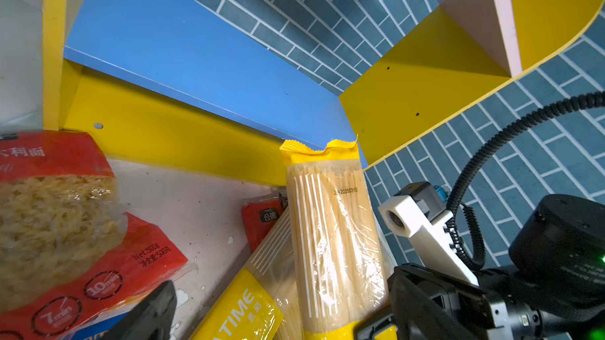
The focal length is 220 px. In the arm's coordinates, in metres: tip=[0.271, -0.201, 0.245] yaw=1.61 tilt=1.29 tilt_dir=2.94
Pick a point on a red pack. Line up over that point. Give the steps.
Red pack: at (146, 260)
Where the gripper would land: (187, 321)
Offset right in the image ≈ -0.026 m
Offset up in the image ≈ 0.045 m
Image right, in the arm's axes = (cos(yaw), sin(yaw)) = (cos(1.61), sin(1.61)) = (-0.039, 0.999)
Image up, in the arm's axes = (-sin(yaw), cos(yaw)) = (-0.999, -0.039)
Move = offset right × image right + offset up × image up = -0.026 × (-0.039, 0.999) + 0.045 × (-0.999, -0.039) = (-0.044, -0.028) m
Goal = tip + move = (0.271, -0.201) + (-0.044, -0.028) = (0.227, -0.229) m
Distance to move = √((-0.044)² + (-0.028)²) = 0.052 m
Lined up already (within 0.02 m)? 0.052 ≥ 0.02, so no
